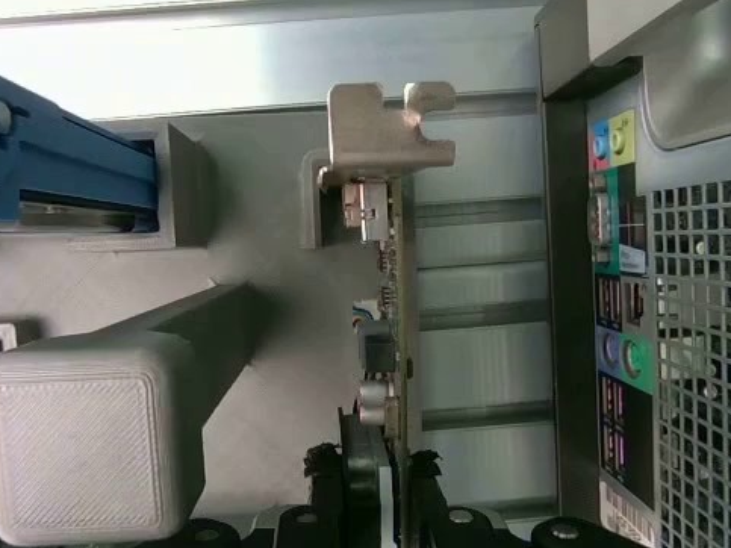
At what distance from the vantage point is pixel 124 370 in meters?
0.081

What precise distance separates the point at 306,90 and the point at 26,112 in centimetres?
13.1

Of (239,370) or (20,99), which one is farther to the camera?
(239,370)

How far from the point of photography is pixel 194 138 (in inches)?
8.64

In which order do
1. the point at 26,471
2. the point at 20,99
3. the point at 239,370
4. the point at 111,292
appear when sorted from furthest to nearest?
the point at 111,292
the point at 239,370
the point at 20,99
the point at 26,471

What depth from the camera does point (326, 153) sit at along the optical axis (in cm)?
18.4

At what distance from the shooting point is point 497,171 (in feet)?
0.749

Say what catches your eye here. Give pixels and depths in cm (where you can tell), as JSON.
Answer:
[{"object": "gpu", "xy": [394, 330]}, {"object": "ribbed aluminium counter", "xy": [324, 44], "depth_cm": 22.2}, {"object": "grey printed plastic holder tray", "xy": [276, 241], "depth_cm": 22.2}]

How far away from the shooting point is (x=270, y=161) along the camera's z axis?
8.68 inches

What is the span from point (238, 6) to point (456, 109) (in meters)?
0.089

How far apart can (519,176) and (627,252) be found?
55mm

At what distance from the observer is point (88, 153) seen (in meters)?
0.134

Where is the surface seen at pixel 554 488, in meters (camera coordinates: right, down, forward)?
(0.076, 0.086, 0.237)

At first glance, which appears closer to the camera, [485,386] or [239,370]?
[239,370]

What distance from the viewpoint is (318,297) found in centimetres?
22.4

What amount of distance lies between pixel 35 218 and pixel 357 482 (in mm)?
91

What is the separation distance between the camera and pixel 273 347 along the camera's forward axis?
0.224 meters

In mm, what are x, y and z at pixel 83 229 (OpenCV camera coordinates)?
(-76, -12, 158)
